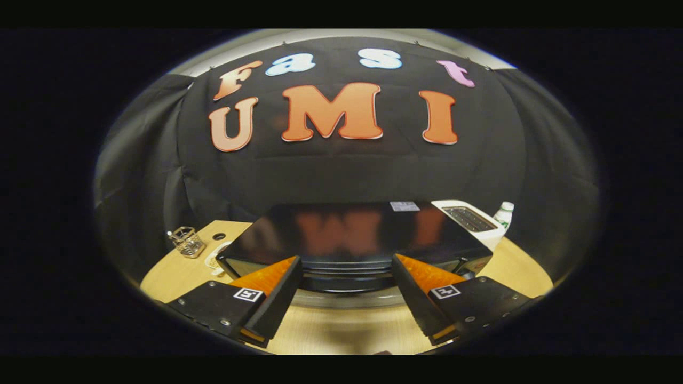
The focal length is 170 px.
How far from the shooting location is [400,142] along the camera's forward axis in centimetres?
58.9

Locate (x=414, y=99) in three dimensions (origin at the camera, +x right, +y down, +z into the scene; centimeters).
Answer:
(25.0, -42.0, 50.7)

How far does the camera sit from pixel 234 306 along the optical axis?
60 millimetres

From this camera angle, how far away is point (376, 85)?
1.609ft

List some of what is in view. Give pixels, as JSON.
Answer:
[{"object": "black toaster oven", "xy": [352, 235]}, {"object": "white toaster", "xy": [472, 220]}, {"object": "light wooden table", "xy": [176, 272]}, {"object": "wire holder", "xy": [188, 241]}]

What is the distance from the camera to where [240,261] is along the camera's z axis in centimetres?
18.5

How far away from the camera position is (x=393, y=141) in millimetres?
588

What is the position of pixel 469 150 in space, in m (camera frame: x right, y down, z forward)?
(0.521, -0.235, 0.579)

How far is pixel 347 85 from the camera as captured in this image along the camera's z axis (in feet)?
1.630

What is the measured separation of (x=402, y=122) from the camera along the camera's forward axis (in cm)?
55.4

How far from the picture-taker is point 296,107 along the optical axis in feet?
1.775
